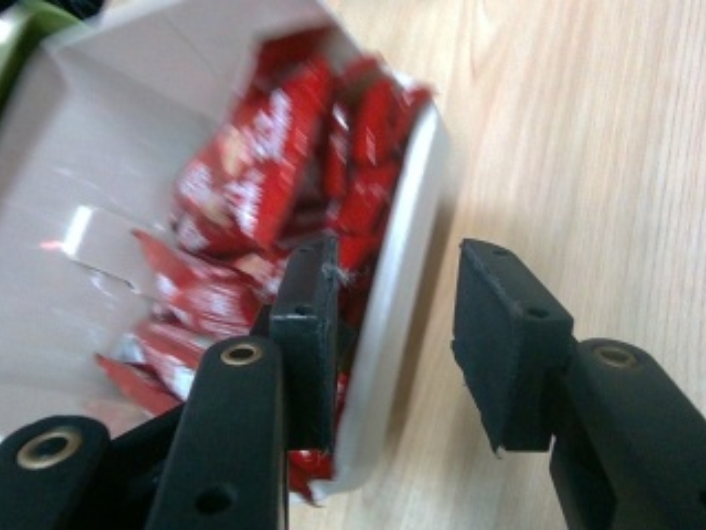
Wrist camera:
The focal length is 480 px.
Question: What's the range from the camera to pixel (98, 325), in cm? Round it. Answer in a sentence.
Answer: The distance between the lens and pixel (98, 325) is 22 cm.

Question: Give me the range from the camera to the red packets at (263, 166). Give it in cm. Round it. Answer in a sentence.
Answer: The red packets at (263, 166) lies at roughly 14 cm from the camera.

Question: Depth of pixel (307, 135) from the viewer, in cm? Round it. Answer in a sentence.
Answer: Measured from the camera, pixel (307, 135) is 13 cm away.

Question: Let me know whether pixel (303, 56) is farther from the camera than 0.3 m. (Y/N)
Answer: N

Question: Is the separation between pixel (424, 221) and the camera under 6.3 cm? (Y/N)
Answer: N

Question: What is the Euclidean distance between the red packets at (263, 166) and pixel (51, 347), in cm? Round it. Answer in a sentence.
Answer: Pixel (51, 347) lies at a distance from the red packets at (263, 166) of about 14 cm.

